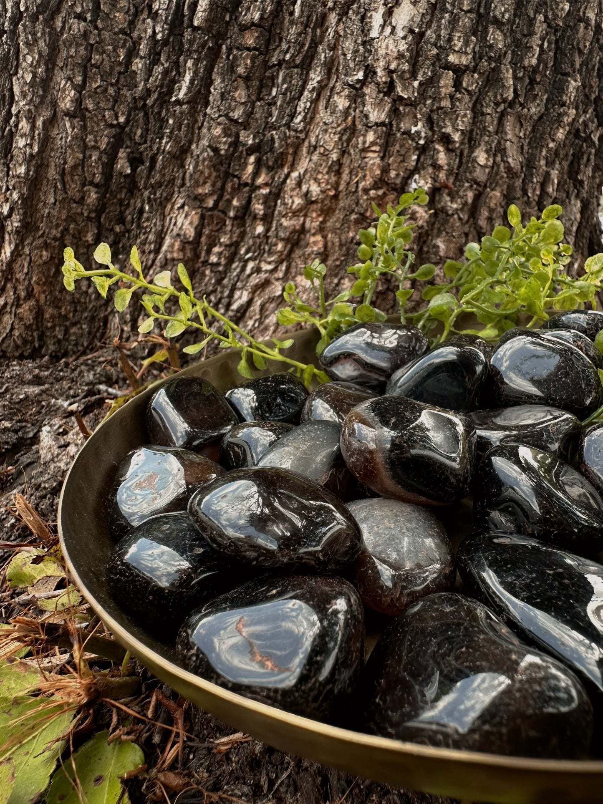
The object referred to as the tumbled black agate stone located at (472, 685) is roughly 3.0 centimetres long.
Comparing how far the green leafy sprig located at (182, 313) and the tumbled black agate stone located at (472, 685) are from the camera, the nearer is the tumbled black agate stone.
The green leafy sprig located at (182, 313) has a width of 1.5 centimetres.
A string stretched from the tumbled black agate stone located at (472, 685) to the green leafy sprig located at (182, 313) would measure 10.8 centimetres.
